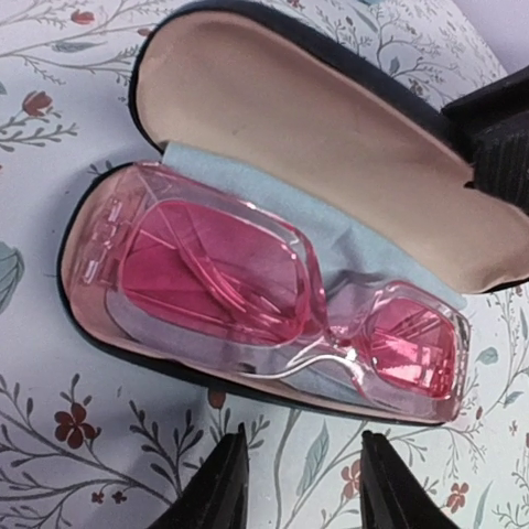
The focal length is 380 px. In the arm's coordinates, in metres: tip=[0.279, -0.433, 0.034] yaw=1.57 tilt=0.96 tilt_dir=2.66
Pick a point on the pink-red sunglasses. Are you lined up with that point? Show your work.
Pink-red sunglasses: pixel (274, 298)
Going straight down, the gripper lands at: (258, 439)
Gap right in the picture ≈ -0.012 m (measured parallel to the ground, though from here the point appears right of the landing spot)
Gap up in the picture ≈ 0.041 m
Picture right, in the arm's axes = (cos(yaw), sin(yaw)) = (cos(1.57), sin(1.57)) = (0.001, 1.000)
Picture up, in the arm's axes = (-sin(yaw), cos(yaw)) = (-1.000, 0.001)
Move = gap right · picture right + gap up · picture up = -0.012 · (0.001, 1.000) + 0.041 · (-1.000, 0.001) = (-0.041, -0.012) m
Target = tip + move = (0.279, -0.433) + (-0.041, -0.012) = (0.238, -0.445) m
Length of the move = √((-0.041)² + (-0.012)²) = 0.043 m
Lined up (within 0.02 m)? 0.043 ≥ 0.02, so no
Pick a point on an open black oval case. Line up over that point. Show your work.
Open black oval case: pixel (317, 144)
Going straight down, the gripper lands at: (258, 439)
Gap right in the picture ≈ -0.008 m (measured parallel to the ground, though from here the point appears right of the landing spot)
Gap up in the picture ≈ 0.083 m
Picture right, in the arm's axes = (cos(yaw), sin(yaw)) = (cos(1.57), sin(1.57)) = (0.001, 1.000)
Picture up, in the arm's axes = (-sin(yaw), cos(yaw)) = (-1.000, 0.001)
Move = gap right · picture right + gap up · picture up = -0.008 · (0.001, 1.000) + 0.083 · (-1.000, 0.001) = (-0.083, -0.008) m
Target = tip + move = (0.279, -0.433) + (-0.083, -0.008) = (0.196, -0.441) m
Length of the move = √((-0.083)² + (-0.008)²) = 0.083 m
Lined up already (within 0.02 m)? 0.083 ≥ 0.02, so no
